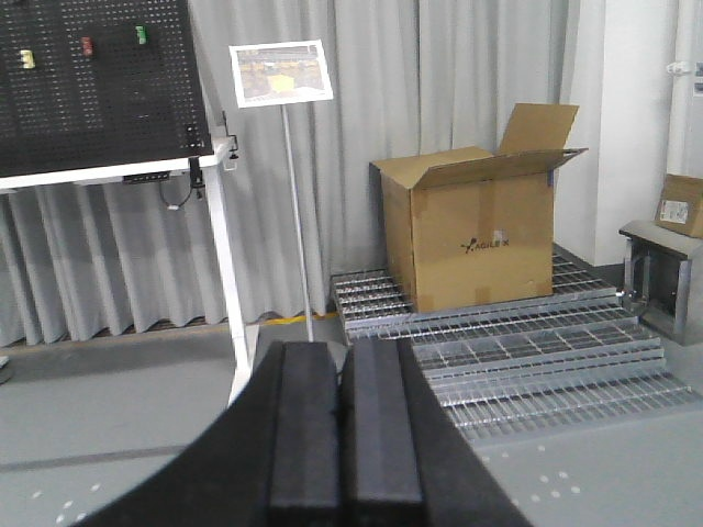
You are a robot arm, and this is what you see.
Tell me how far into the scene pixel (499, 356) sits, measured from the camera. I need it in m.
Roughly 1.73 metres from the viewpoint.

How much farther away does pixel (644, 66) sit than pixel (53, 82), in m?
by 0.73 metres

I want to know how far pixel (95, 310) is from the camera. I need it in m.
Looks like 2.36 metres.

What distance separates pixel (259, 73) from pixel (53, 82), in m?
It's about 0.57 metres.

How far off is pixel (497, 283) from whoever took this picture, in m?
Somewhere near 1.88 metres.

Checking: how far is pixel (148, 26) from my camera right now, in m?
About 1.44 metres.

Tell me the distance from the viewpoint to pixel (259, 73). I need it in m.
It's 1.67 metres away.

